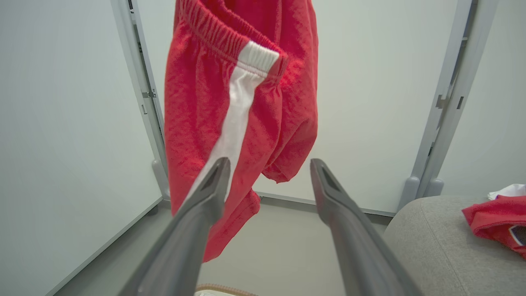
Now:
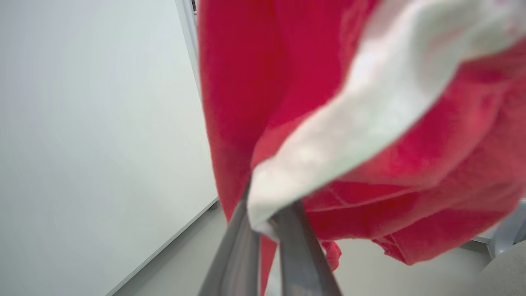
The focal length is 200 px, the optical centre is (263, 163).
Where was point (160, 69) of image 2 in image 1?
[81, 49]
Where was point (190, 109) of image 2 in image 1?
[115, 95]
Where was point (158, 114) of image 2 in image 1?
[78, 98]
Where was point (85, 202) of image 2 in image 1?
out of view
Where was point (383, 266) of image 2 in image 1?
[304, 238]
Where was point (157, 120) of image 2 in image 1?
[76, 103]
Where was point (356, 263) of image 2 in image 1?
[283, 239]
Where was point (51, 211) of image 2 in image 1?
out of view
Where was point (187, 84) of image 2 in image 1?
[113, 69]
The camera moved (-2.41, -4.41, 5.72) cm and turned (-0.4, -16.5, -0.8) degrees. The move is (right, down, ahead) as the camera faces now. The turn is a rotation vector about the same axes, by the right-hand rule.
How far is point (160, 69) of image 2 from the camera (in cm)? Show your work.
In image 1: (81, 49)
Lens distortion: too large to triangulate
Depth ≈ 58.8 cm
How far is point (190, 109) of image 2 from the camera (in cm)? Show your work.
In image 1: (115, 95)
Lens distortion: small
Corrected for the turn = (115, 95) rotated by (0.4, 16.5, 0.8) degrees = (191, 102)
Parallax in y = 102 − 109 = -7 px, too small to triangulate
Depth ≈ 68.8 cm
